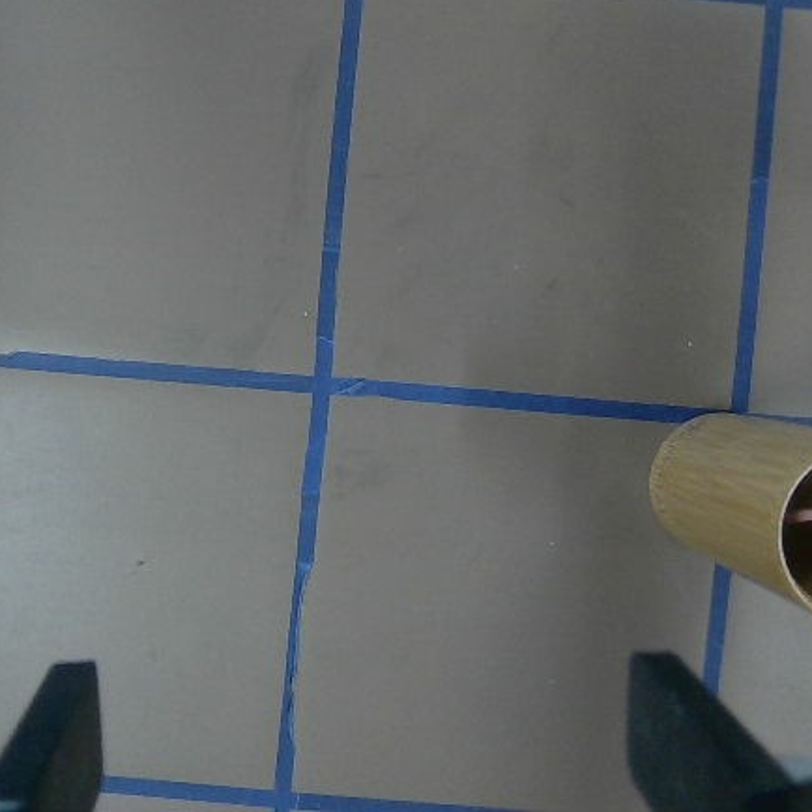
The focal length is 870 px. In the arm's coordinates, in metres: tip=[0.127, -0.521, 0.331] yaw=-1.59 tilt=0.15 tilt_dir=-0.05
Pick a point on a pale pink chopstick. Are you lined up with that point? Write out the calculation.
Pale pink chopstick: pixel (807, 517)
Where the gripper would land: (315, 487)
Offset right in the picture ≈ 0.237 m
Offset up in the picture ≈ -0.011 m
Picture right, in the arm's axes = (cos(yaw), sin(yaw)) = (cos(-1.59), sin(-1.59)) = (-0.019, -1.000)
Picture up, in the arm's axes = (-sin(yaw), cos(yaw)) = (1.000, -0.019)
Move = offset right × picture right + offset up × picture up = 0.237 × (-0.019, -1.000) + (-0.011) × (1.000, -0.019) = (-0.016, -0.237) m
New position = tip + move = (0.127, -0.521) + (-0.016, -0.237) = (0.111, -0.758) m
Distance to move = √((-0.016)² + (-0.237)²) = 0.238 m
Lined up (within 0.02 m)? 0.238 ≥ 0.02, so no
